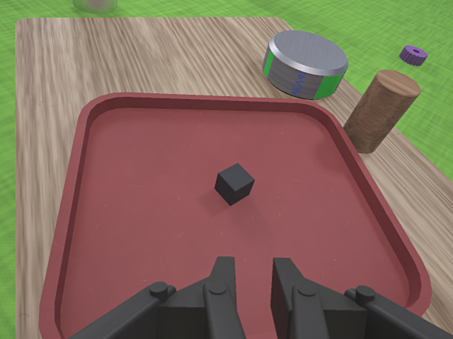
Q: Is the arm lined up on the tray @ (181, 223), give or take 2 centimetres? Answer yes or no.
A: no
Q: If I wanted my jaws lined up with the cube, how far would I slide sideways? (in cm) Tell me briefly.
A: Estimate: 0.4 centimetres to the left.
Q: Tell me how far the end effector's fingertips are from the can @ (304, 64). (in cm) Tell me briefly.
A: Estimated at 23.5 centimetres.
Q: What distance along the pointing axis separates the jaws from the gear? (in cm) Tell me briefly.
A: 33.2 centimetres.
Q: I need to know whether pixel (309, 212) is less than 30 centimetres from the hand's fingertips. Answer yes or no.
A: yes
Q: How far sideways must you move the gripper to be aligned with the gear? (in cm) Tell me briefly.
A: Roughly 24.0 centimetres to the right for the gear.
Q: From the tips of the fingers, how far forward along the approach axis is the tray? (in cm) Tell me briefly.
A: The tray: 8.5 centimetres.
